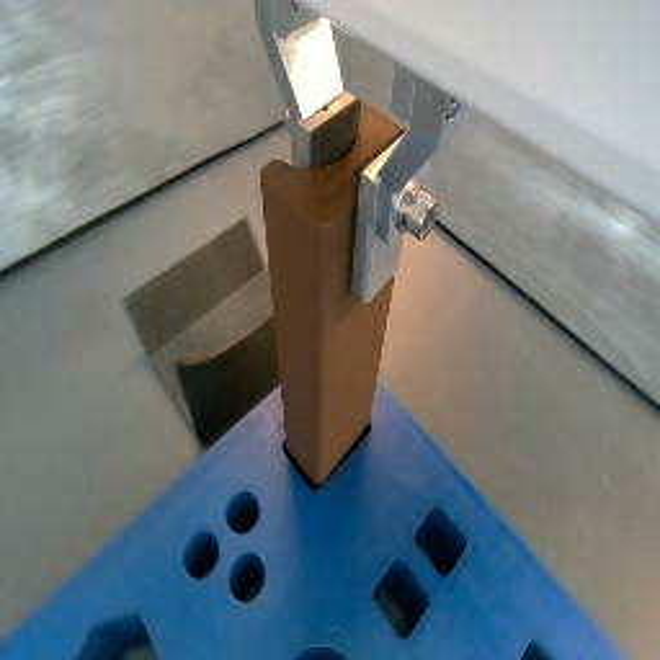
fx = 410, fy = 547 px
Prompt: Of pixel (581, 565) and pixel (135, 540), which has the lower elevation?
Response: pixel (581, 565)

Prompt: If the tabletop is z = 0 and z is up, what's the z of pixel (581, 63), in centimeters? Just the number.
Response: 24.1

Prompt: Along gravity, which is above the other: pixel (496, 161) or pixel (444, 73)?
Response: pixel (444, 73)

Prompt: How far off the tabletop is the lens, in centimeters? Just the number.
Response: 26.6

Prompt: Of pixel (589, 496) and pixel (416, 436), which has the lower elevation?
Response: pixel (589, 496)

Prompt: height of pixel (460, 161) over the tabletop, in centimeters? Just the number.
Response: 4.3

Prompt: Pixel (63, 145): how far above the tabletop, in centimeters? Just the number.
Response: 5.0

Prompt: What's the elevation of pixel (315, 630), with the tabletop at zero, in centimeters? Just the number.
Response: 4.8

